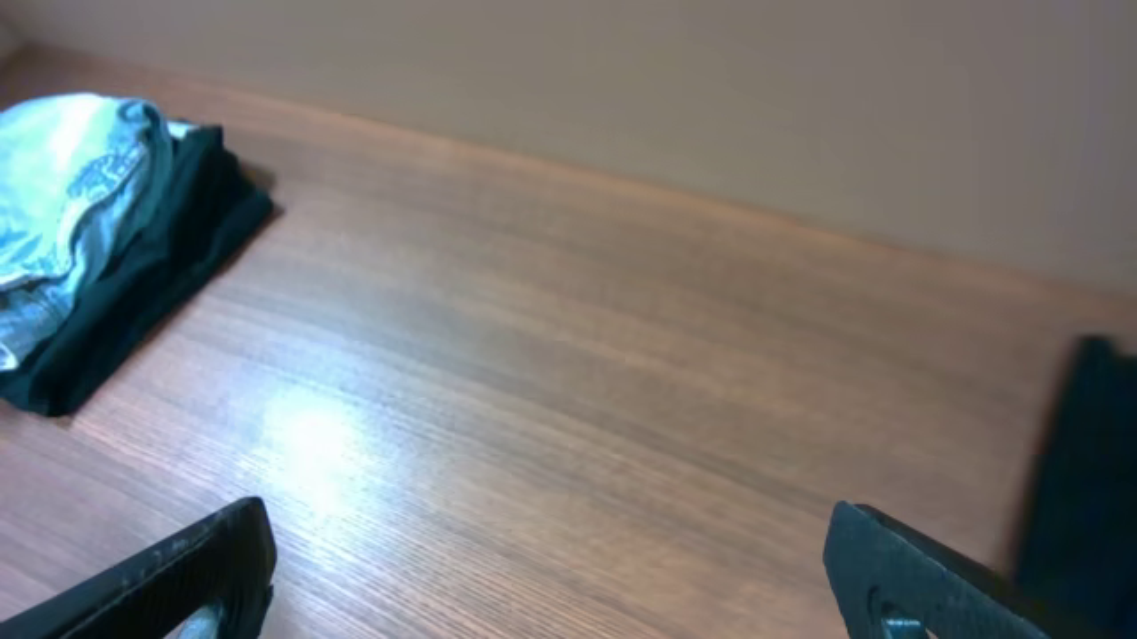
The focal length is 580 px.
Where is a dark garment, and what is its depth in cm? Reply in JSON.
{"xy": [215, 210], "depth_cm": 50.3}
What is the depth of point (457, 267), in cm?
48.1
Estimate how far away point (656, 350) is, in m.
0.421
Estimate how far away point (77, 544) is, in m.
0.382
